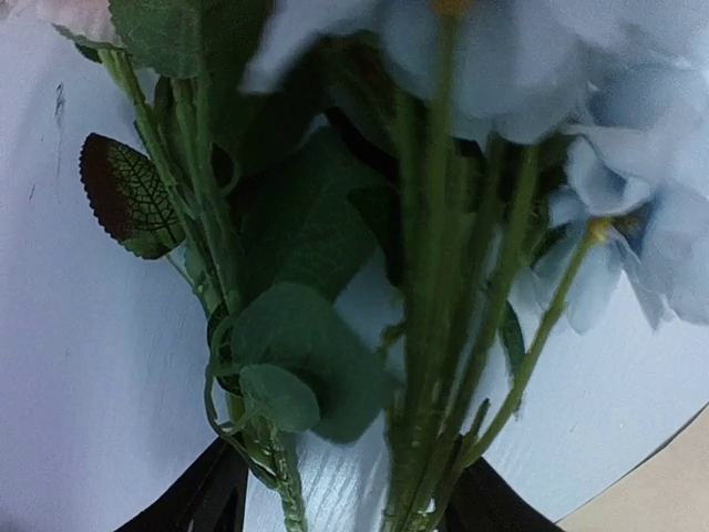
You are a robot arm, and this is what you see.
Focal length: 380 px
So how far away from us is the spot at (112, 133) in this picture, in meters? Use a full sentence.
The spot at (112, 133) appears at a camera distance of 0.088 meters.

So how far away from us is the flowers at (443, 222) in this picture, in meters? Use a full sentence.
The flowers at (443, 222) appears at a camera distance of 0.064 meters.

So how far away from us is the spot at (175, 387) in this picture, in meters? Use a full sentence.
The spot at (175, 387) appears at a camera distance of 0.095 meters.

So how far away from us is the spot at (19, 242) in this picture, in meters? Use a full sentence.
The spot at (19, 242) appears at a camera distance of 0.088 meters.

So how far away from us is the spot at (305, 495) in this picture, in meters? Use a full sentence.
The spot at (305, 495) appears at a camera distance of 0.100 meters.

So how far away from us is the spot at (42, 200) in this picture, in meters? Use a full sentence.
The spot at (42, 200) appears at a camera distance of 0.088 meters.

